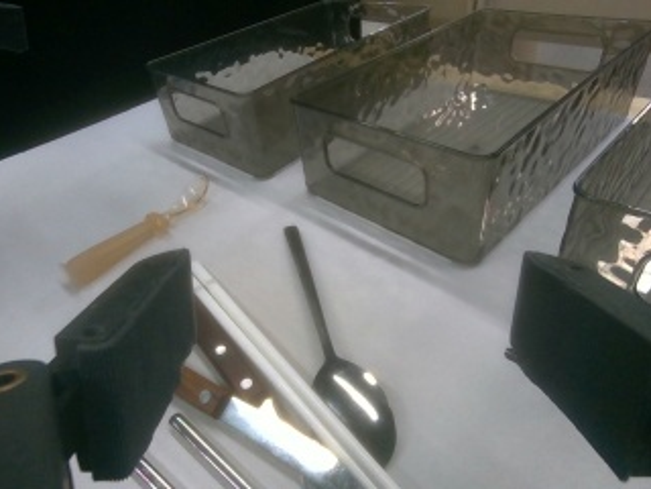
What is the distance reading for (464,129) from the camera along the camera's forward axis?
0.404 m

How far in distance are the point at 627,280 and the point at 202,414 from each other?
0.204 meters

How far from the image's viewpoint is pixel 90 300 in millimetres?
282

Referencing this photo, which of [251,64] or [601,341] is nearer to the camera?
[601,341]

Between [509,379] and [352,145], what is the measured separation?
166 millimetres

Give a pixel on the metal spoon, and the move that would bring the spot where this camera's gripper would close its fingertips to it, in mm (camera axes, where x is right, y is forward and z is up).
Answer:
(357, 402), offset (9, 88, -65)

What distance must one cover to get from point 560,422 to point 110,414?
0.194 metres

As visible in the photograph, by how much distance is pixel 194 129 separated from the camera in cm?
40.7

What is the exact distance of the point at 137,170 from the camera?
41.5cm

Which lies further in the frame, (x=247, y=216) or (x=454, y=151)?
(x=247, y=216)

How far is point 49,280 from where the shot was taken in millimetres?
304

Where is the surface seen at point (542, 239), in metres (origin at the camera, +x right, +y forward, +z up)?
(0.138, 0.285, 0.003)

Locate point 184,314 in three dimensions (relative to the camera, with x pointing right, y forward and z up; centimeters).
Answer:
(-2.9, 8.9, -1.4)

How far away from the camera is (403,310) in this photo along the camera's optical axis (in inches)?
9.91

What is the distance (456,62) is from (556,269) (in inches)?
16.17

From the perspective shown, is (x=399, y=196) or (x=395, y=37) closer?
(x=399, y=196)

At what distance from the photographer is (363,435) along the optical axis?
19.1 cm

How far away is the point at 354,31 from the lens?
545 millimetres
